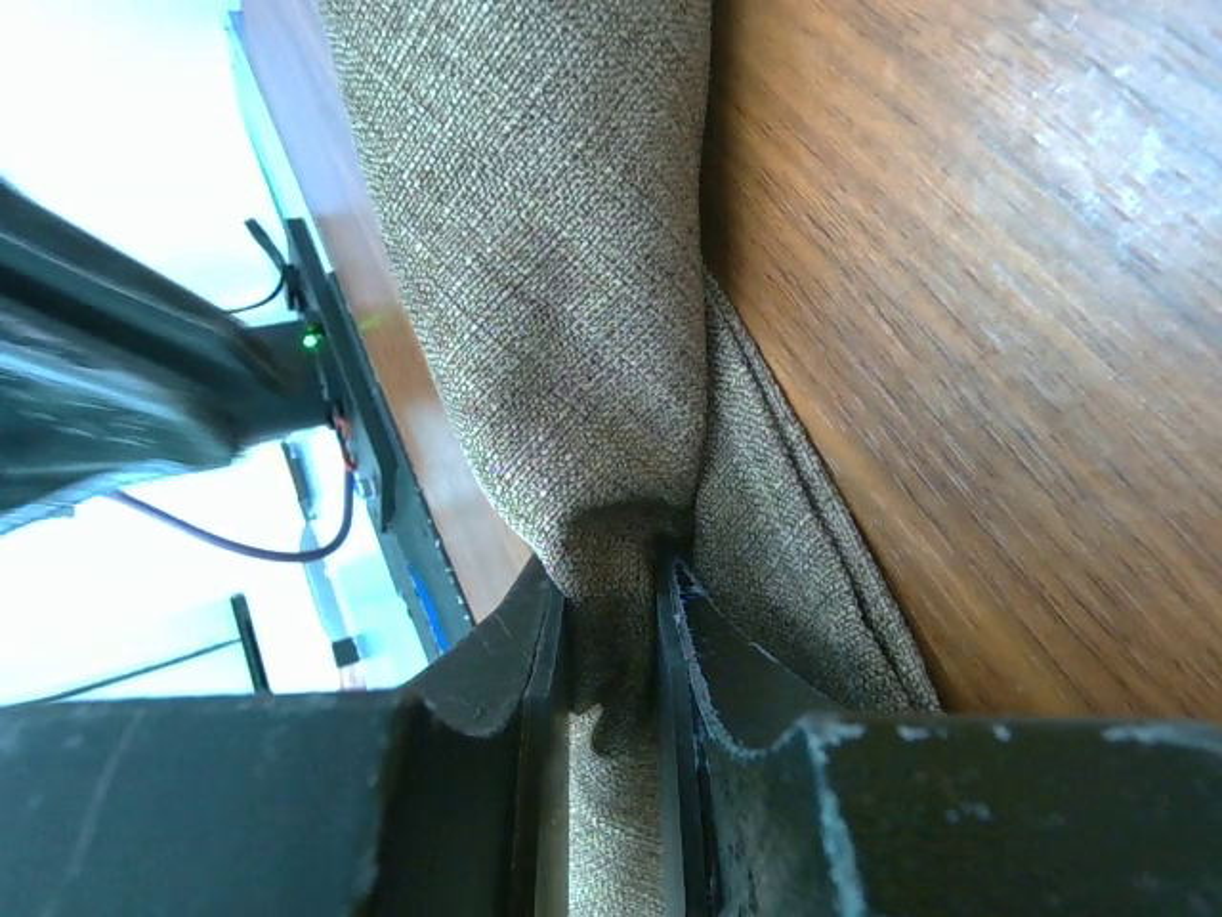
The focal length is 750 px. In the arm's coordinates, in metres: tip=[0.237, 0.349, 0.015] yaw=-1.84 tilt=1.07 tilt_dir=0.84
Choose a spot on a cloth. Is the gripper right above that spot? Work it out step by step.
Cloth: at (527, 132)
Going straight down, the gripper lands at: (662, 545)
Error right in the image ≈ 0.012 m (as if seen from straight overhead; perspective puts the point's pixel left of the landing spot)
Error up in the image ≈ 0.079 m
Image right, in the arm's axes = (cos(yaw), sin(yaw)) = (cos(-1.84), sin(-1.84)) = (-0.266, -0.964)
Image up, in the arm's axes = (-sin(yaw), cos(yaw)) = (0.964, -0.266)
Move = error right × image right + error up × image up = 0.012 × (-0.266, -0.964) + 0.079 × (0.964, -0.266) = (0.073, -0.033) m
New position = tip + move = (0.237, 0.349) + (0.073, -0.033) = (0.310, 0.316) m
Distance to move = √(0.073² + (-0.033)²) = 0.080 m
Lined up (within 0.02 m)? 0.080 ≥ 0.02, so no
